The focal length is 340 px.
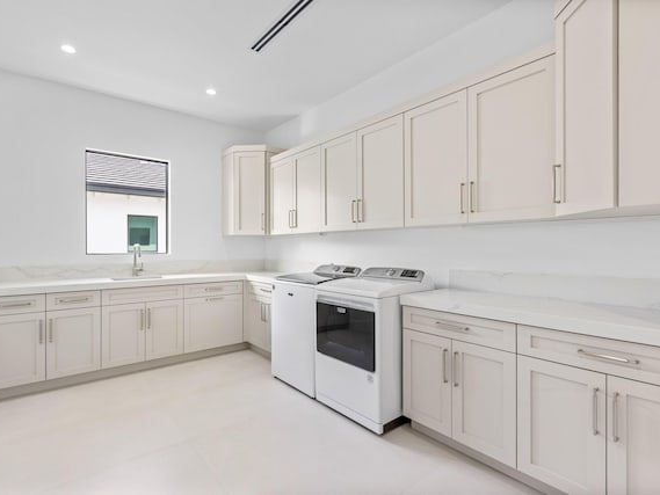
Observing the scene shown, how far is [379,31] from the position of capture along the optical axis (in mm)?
2547

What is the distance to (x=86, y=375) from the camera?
302 cm

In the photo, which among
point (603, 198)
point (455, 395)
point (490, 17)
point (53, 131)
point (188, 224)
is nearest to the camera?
point (603, 198)

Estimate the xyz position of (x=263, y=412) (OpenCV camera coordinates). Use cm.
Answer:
(-50, 124, 254)

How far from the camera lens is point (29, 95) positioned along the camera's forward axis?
3086 millimetres

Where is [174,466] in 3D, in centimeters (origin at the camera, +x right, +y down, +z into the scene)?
(-88, 124, 189)

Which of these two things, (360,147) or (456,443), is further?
(360,147)

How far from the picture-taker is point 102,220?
3607mm

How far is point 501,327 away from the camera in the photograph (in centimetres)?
182

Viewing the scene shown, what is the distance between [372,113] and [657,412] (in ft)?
9.26

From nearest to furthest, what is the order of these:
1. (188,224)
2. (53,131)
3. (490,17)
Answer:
(490,17) → (53,131) → (188,224)

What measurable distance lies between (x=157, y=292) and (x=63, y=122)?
1916 mm

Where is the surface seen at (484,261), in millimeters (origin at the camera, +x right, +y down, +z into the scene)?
(1084, 98, 2443)

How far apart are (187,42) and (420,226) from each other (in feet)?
7.48

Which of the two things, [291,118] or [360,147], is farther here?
[291,118]

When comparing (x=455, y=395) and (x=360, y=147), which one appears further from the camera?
(x=360, y=147)

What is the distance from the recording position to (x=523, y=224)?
7.35 ft

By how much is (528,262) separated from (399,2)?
187 centimetres

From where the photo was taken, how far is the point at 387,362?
227cm

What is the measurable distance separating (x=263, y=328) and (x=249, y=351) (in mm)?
500

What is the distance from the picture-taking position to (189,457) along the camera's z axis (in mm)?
1976

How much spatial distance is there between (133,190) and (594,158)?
4.10 metres

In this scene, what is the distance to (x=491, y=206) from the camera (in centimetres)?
210
